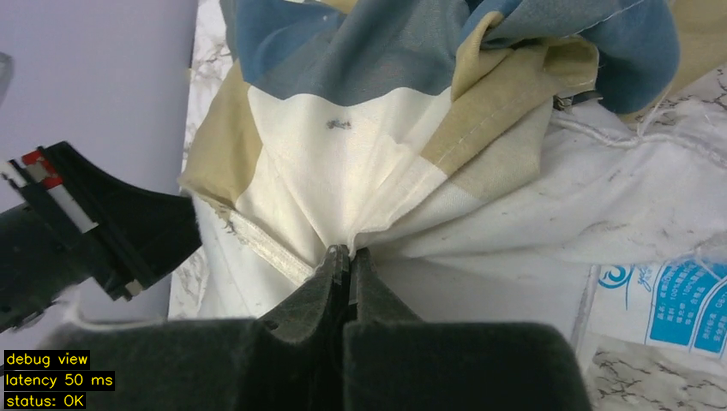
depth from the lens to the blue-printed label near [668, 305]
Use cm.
21.2 cm from the camera.
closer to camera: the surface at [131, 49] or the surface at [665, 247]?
The surface at [665, 247], it seems.
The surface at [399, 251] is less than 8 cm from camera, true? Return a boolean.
false
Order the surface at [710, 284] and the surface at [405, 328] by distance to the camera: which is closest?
Closer: the surface at [405, 328]
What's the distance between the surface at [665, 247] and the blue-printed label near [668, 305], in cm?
Around 3.9 cm, point to point.
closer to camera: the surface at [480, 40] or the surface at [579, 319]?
Closer: the surface at [480, 40]
